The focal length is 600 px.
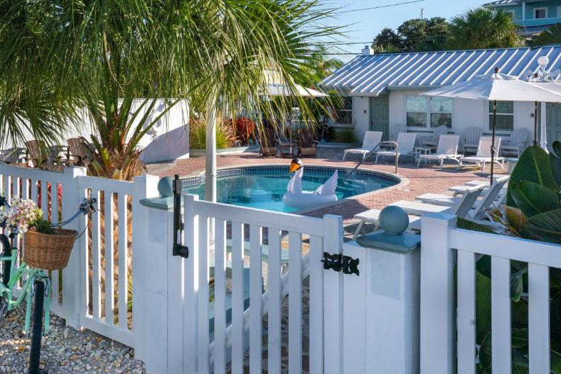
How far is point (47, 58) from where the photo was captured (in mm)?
3868

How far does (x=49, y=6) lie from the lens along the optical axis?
13.0 ft

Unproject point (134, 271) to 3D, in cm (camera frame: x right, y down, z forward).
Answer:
(-103, 59, 423)

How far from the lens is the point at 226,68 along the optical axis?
4329 millimetres

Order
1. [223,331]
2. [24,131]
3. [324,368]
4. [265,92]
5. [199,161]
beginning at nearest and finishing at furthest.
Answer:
[324,368], [223,331], [265,92], [24,131], [199,161]

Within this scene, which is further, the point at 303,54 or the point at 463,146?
the point at 463,146

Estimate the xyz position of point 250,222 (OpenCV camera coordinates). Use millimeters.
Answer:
(-172, 202, 3420)

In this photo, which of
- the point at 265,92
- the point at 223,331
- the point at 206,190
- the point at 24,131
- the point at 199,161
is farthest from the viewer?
the point at 199,161

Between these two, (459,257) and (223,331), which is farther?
(223,331)

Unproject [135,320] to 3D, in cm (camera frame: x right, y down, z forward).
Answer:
(-103, 95, 429)

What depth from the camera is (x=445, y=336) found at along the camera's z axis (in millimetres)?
2614

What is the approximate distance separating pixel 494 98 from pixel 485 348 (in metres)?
8.70

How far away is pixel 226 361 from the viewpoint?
13.5ft

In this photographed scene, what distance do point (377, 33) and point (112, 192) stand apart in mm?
45407

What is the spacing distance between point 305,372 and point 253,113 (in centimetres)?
189

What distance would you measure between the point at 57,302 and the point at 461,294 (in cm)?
366

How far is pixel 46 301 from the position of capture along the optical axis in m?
4.66

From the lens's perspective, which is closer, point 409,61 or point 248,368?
point 248,368

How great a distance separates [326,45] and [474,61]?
20204 millimetres

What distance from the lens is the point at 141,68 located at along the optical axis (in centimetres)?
391

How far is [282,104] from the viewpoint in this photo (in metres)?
4.41

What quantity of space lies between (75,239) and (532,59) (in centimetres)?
2040

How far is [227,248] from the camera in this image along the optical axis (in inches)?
260
